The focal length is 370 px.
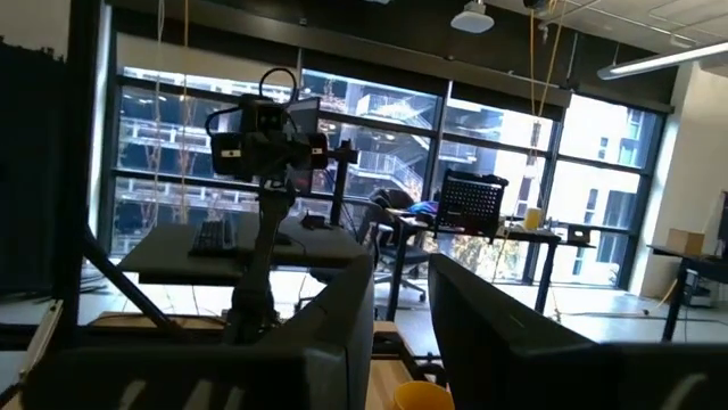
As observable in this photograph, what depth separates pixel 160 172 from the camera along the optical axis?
3.501 metres

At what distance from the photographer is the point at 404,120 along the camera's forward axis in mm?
3967

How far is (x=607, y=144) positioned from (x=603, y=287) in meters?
1.936

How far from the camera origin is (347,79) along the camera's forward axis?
12.302 feet

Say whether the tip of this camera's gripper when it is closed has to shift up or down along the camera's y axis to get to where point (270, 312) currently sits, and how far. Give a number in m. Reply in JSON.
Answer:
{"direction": "down", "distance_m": 0.232}

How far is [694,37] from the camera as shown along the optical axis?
3.951 metres

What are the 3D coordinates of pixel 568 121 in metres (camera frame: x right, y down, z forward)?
(2.391, -1.026, 4.460)

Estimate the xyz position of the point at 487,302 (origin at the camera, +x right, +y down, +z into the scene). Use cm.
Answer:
(2.3, 1.9, 7.4)

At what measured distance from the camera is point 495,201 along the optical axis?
8.766 ft

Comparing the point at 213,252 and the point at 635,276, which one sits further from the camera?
the point at 635,276

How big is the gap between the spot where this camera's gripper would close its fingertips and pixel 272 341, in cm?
5.7

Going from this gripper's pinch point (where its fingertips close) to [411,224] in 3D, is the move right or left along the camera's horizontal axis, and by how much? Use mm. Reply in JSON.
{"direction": "right", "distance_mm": 285}

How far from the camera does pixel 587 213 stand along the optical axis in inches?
187.14

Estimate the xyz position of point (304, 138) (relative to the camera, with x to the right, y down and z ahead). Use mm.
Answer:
(-110, -111, 611)

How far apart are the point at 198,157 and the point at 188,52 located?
0.951 m

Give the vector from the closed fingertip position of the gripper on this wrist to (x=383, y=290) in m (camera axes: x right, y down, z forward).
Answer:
(0.113, 0.792, 3.426)

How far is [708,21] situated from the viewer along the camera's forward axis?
3648 mm

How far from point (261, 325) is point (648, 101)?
542.9 centimetres

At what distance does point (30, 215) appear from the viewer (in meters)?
2.640

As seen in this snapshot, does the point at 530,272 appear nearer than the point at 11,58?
No

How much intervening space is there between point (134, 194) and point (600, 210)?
5.385 metres

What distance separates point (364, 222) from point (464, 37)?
86.79 inches

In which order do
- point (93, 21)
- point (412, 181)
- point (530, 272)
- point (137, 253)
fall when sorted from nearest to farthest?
point (93, 21) → point (137, 253) → point (412, 181) → point (530, 272)

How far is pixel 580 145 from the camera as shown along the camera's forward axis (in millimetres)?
4560

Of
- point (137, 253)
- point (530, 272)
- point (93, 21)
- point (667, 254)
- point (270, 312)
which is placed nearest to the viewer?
point (93, 21)

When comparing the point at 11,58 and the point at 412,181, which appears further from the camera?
the point at 412,181

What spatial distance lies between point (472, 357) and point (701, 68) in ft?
19.889
